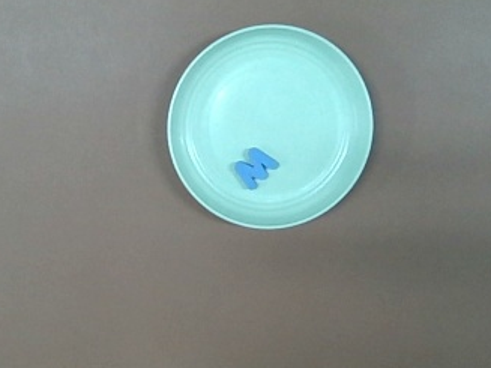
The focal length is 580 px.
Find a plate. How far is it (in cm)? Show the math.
Pixel: (271, 108)
Edge pixels: (169, 137), (371, 116)
Apparent size = √((371 − 169)² + (137 − 116)²) = 203 px
True size ≈ 19.7 cm
Distance = focal length × true size ÷ apparent size = 580 × 19.7 ÷ 203 = 56.3 cm
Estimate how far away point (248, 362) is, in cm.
64.5
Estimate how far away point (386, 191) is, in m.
0.598
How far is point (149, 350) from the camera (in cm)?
65.1
